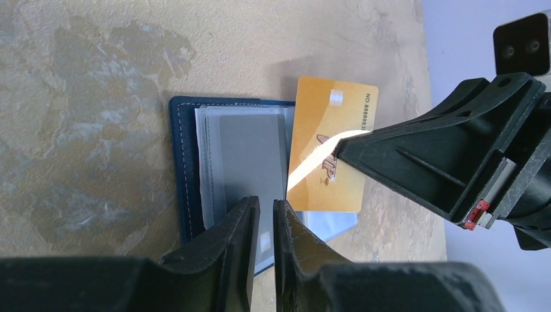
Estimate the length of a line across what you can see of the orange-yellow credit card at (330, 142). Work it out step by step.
Real span ≈ 8.4 cm
Edges: (320, 211), (339, 81)
Apparent span = √((339 − 320)² + (211 − 81)²) = 131 px
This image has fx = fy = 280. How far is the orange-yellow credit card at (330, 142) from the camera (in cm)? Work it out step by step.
Distance from the camera = focal length × real span / apparent span = 280 × 8.4 / 131 = 18.0 cm
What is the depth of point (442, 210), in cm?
17.6
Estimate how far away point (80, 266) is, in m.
0.032
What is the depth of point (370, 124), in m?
0.185
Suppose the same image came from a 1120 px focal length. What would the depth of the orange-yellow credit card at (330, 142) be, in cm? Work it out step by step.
Distance from the camera = focal length × real span / apparent span = 1120 × 8.4 / 131 = 71.8 cm
